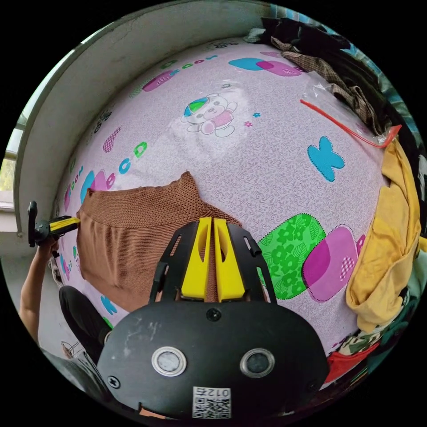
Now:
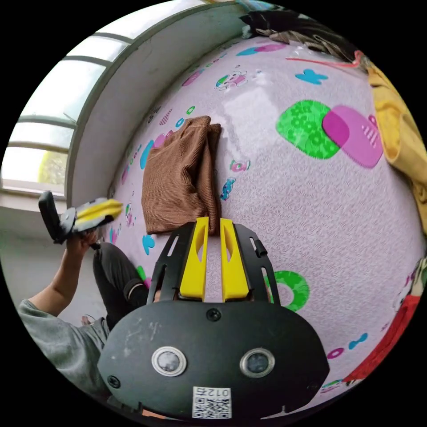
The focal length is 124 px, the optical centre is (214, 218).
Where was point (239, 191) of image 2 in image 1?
hidden
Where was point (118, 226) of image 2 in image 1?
[67, 259]
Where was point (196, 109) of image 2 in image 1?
[147, 152]
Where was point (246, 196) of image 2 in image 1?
hidden
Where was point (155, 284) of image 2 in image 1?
on the gripper
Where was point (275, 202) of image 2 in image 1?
hidden
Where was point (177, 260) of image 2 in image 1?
on the gripper
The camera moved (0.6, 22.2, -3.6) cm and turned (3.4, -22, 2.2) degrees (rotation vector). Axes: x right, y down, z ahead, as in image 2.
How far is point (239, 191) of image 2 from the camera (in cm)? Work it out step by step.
Match in image 1: hidden, so can't triangulate
Depth ≈ 20.5 cm
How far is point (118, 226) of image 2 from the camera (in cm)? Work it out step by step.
Match in image 1: (67, 259)
Lens distortion: too large to triangulate
Depth ≈ 62.0 cm
